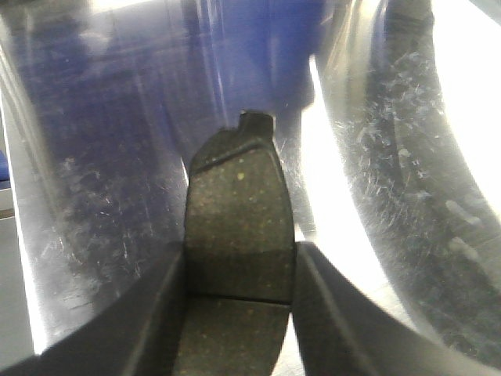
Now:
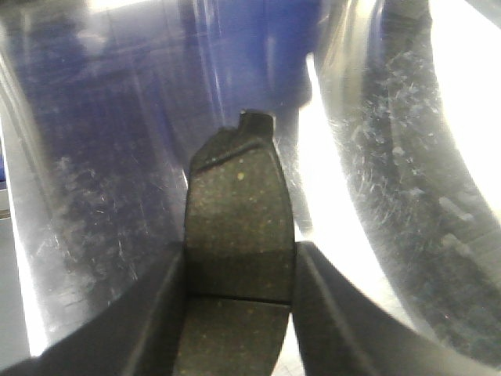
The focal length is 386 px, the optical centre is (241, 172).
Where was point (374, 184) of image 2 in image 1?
[380, 187]
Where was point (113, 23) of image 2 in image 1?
[117, 23]
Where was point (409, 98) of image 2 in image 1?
[414, 99]
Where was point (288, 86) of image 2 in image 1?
[292, 87]
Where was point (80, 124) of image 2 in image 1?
[84, 125]
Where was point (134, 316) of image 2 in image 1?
on the gripper
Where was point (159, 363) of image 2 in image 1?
on the gripper
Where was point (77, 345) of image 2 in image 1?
on the gripper
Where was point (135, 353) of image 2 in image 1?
on the gripper
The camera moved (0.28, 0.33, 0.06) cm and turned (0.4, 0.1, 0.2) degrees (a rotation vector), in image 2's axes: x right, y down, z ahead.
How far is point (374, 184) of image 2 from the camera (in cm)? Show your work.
In image 1: (380, 187)
Lens distortion: small
Without the rotation = (380, 187) rotated by (-0.4, -0.1, -0.2) degrees = (379, 189)
Shift in x = 379 − 374 = 5 px, too small to triangulate
Depth ≈ 32.2 cm
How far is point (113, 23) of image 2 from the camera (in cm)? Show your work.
In image 1: (117, 23)
Lens distortion: small
Without the rotation = (117, 23) rotated by (-0.4, -0.1, -0.2) degrees = (116, 26)
Shift in x = 116 − 113 = 3 px, too small to triangulate
Depth ≈ 44.2 cm
